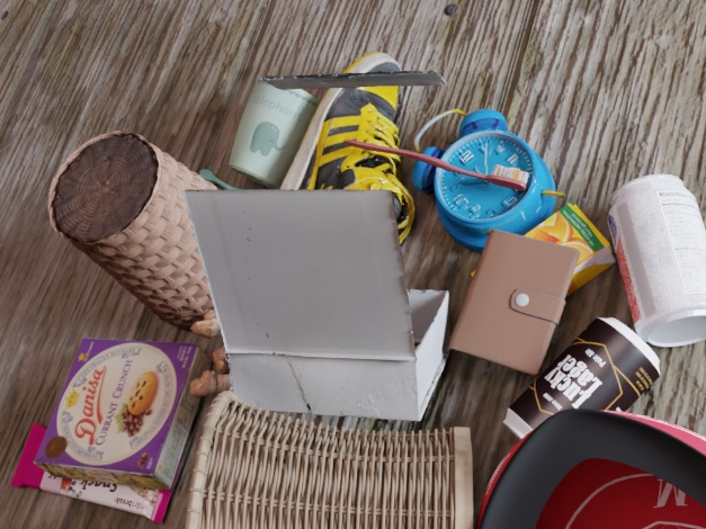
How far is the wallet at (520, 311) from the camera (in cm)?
92.3
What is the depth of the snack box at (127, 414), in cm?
105.3
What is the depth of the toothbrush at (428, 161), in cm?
98.3
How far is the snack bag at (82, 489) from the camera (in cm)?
106.3
